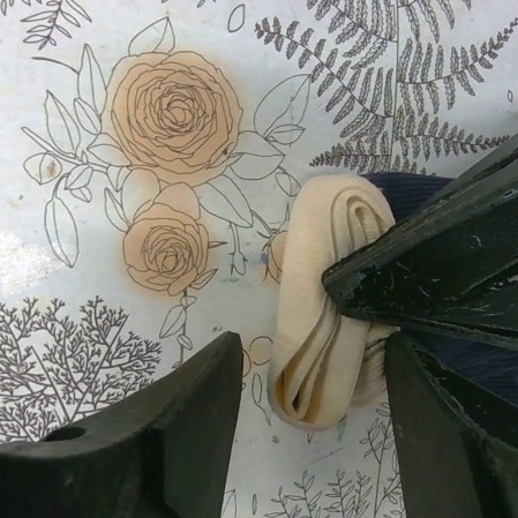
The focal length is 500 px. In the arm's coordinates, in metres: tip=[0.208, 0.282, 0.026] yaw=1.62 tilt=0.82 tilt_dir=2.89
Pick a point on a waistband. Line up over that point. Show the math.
Waistband: at (303, 277)
Going straight down, the gripper lands at: (312, 343)
Error right in the image ~ -0.003 m
Error up in the image ~ 0.020 m
Image right, in the arm's axes = (cos(yaw), sin(yaw)) = (cos(1.62), sin(1.62)) = (-0.049, 0.999)
Image up, in the arm's axes = (-sin(yaw), cos(yaw)) = (-0.999, -0.049)
Move = error right * image right + error up * image up = -0.003 * (-0.049, 0.999) + 0.020 * (-0.999, -0.049) = (-0.020, -0.004) m
New position = tip + move = (0.208, 0.282) + (-0.020, -0.004) = (0.188, 0.278) m
Length of the move = sqrt((-0.020)**2 + (-0.004)**2) = 0.02040 m
Already lined up (within 0.02 m)? 0.02040 >= 0.02, so no
